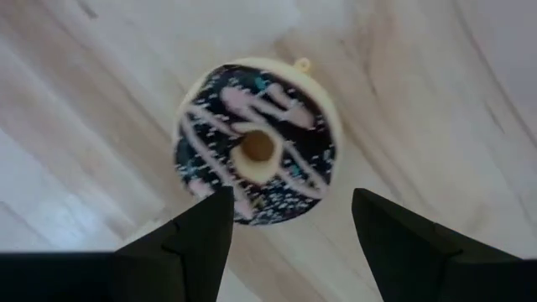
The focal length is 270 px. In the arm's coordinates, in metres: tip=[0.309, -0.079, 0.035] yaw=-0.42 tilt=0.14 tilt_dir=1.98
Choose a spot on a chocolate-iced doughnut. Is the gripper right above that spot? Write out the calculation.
Chocolate-iced doughnut: at (253, 153)
Spot straight below the gripper: (295, 182)
Gap right in the image ≈ -0.020 m
Gap up in the image ≈ 0.012 m
Image right, in the arm's axes = (cos(yaw), sin(yaw)) = (cos(-0.42), sin(-0.42)) = (0.913, -0.408)
Image up, in the arm's axes = (-sin(yaw), cos(yaw)) = (0.408, 0.913)
Move = gap right · image right + gap up · image up = -0.020 · (0.913, -0.408) + 0.012 · (0.408, 0.913) = (-0.013, 0.019) m
Target = tip + move = (0.309, -0.079) + (-0.013, 0.019) = (0.296, -0.060) m
Distance to move = √((-0.013)² + 0.019²) = 0.023 m
Lined up (within 0.02 m)? 0.023 ≥ 0.02, so no
